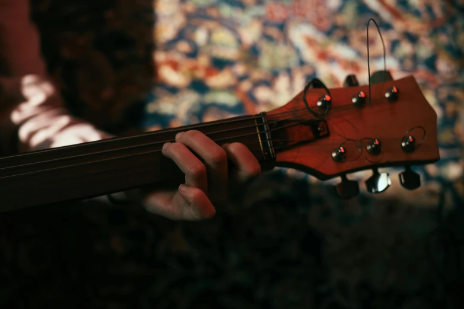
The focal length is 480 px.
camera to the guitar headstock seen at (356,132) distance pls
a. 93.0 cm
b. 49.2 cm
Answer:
b
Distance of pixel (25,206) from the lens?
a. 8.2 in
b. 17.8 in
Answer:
b
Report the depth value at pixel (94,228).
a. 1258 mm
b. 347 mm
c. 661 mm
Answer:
c
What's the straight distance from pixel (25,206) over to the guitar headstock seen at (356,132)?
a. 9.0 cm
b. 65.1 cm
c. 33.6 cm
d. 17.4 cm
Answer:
c
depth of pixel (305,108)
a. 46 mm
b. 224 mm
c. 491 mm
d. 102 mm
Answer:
c
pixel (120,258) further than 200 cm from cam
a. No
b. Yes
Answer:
a
